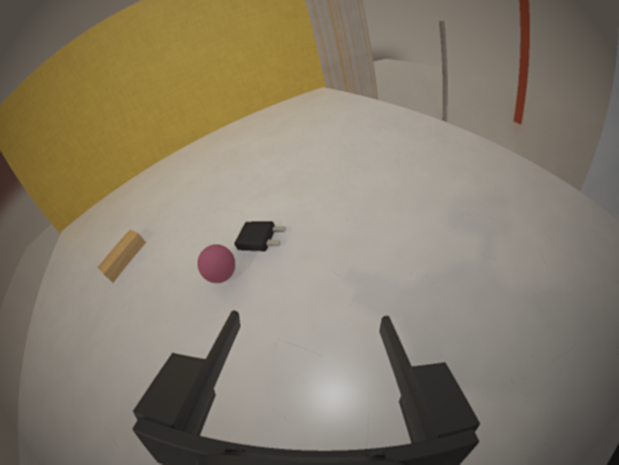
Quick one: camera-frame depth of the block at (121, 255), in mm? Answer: 329
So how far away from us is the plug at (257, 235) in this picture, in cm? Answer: 29.4
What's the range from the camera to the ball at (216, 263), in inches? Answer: 9.7
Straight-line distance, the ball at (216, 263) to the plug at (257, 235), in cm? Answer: 6.4
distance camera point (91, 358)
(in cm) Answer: 22.7
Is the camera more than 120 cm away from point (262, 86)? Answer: Nope
